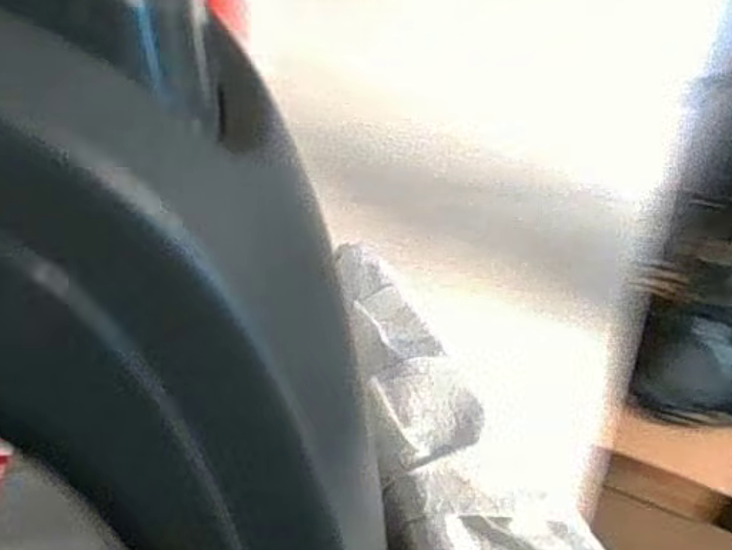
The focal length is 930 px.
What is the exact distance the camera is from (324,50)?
81.5 centimetres

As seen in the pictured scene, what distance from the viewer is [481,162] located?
697mm

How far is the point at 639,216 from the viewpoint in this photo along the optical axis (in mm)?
671

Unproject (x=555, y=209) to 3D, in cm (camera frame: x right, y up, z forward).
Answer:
(12.0, 4.3, 66.1)

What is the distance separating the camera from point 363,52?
0.818 m

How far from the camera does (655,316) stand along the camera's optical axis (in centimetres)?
146.6

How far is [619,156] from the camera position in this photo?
0.733m

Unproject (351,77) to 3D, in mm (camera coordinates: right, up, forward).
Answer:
(-16, 160, 781)

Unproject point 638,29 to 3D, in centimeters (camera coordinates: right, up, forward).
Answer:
(23.9, 22.3, 93.3)

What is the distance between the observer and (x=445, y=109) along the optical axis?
0.755 metres

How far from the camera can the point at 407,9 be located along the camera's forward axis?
0.907 meters

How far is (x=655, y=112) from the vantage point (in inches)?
31.51
